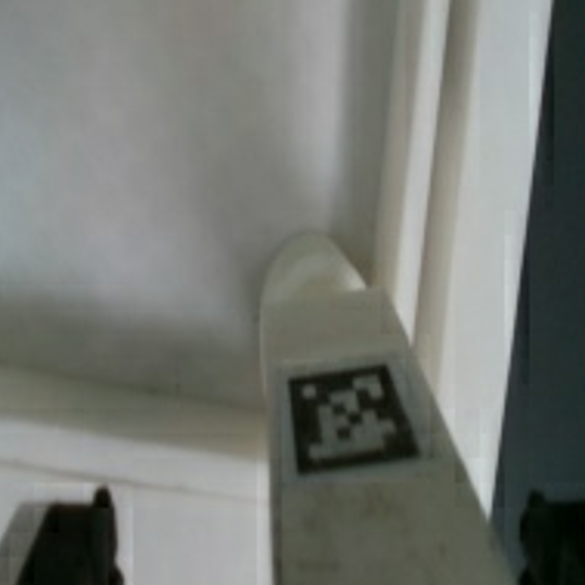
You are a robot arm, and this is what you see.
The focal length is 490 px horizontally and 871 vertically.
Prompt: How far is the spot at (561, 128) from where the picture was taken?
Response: 16.8cm

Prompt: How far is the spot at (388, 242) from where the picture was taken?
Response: 15.0cm

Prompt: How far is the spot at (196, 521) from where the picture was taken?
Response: 13.5cm

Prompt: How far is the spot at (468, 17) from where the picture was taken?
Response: 13.4cm

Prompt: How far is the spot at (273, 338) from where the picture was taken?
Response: 10.6cm

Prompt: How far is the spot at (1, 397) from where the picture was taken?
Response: 13.5cm

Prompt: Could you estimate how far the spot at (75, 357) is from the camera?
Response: 15.3cm

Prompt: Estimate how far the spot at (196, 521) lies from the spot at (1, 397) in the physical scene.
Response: 5.7cm

